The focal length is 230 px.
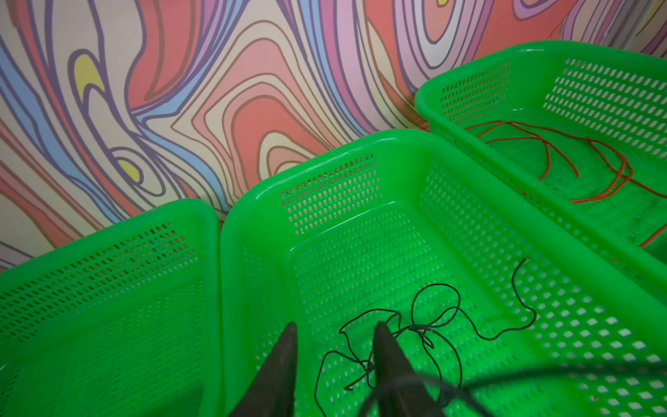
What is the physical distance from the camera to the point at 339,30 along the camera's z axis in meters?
0.307

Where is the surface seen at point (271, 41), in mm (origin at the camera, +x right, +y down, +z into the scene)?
(-78, -187, 285)

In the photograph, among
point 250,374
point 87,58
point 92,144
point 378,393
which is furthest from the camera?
point 92,144

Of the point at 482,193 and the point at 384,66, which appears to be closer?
the point at 482,193

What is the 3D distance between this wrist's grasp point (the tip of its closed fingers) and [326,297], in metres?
0.188

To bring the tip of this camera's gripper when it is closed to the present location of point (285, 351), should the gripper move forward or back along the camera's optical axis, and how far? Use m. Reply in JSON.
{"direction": "back", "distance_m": 0.018}

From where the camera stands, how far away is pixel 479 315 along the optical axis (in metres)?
0.235

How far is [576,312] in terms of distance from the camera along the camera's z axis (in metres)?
0.171

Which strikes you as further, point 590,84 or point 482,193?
point 590,84

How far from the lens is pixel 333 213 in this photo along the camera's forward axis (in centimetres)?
32.7

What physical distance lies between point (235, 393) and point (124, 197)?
1.012ft

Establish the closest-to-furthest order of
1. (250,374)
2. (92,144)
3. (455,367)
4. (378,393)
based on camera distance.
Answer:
1. (378,393)
2. (250,374)
3. (455,367)
4. (92,144)

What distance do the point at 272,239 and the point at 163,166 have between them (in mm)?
181

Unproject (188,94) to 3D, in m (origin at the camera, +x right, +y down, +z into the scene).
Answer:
(-0.178, -0.126, 0.283)

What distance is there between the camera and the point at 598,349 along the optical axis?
0.537ft

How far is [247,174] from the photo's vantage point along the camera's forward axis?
0.371m

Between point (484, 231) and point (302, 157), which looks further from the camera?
point (302, 157)

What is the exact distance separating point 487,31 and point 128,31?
1.657ft

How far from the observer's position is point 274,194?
11.07 inches

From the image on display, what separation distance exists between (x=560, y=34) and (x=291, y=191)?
603mm

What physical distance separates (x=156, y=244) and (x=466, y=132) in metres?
0.404

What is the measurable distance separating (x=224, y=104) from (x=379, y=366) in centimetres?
32.6

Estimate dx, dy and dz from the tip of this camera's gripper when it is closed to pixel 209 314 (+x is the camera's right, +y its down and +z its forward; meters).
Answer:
(-0.102, 0.032, 0.095)

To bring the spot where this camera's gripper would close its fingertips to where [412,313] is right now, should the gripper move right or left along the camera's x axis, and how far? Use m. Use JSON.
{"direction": "right", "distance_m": 0.081}

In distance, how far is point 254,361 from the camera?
0.175 metres

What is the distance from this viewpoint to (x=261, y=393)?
0.061 m

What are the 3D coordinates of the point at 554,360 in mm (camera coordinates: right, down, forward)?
(182, 121, 193)
